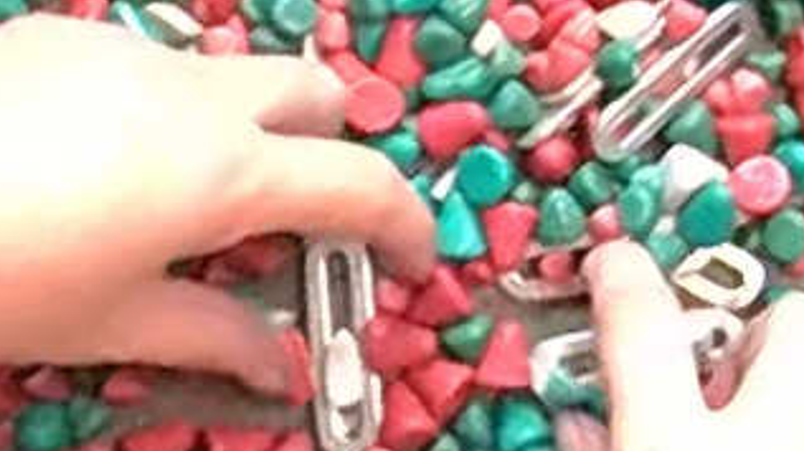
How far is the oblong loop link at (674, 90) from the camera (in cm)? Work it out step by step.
Endpoints: (595, 153), (753, 9)
Physical span ≈ 5.4 cm
Apparent span = √((753 − 595)² + (153 − 9)²) = 214 px
Focal length ≈ 1630 px
Distance from the camera = focal length × physical span / apparent span = 1630 × 5.4 / 214 = 41.1 cm
